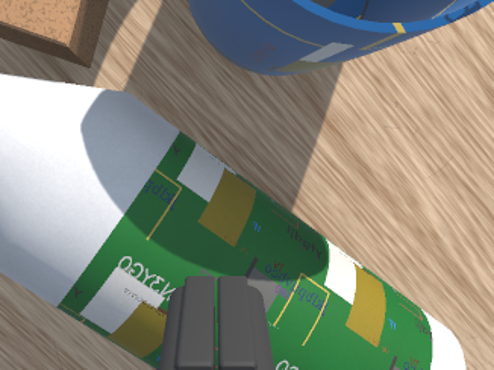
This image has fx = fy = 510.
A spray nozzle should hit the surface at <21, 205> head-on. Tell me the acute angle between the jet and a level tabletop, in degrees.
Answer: 60
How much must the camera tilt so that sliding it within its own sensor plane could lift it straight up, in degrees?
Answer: 79
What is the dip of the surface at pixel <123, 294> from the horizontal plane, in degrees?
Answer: 20
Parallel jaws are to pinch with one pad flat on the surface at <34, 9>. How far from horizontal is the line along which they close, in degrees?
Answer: 90
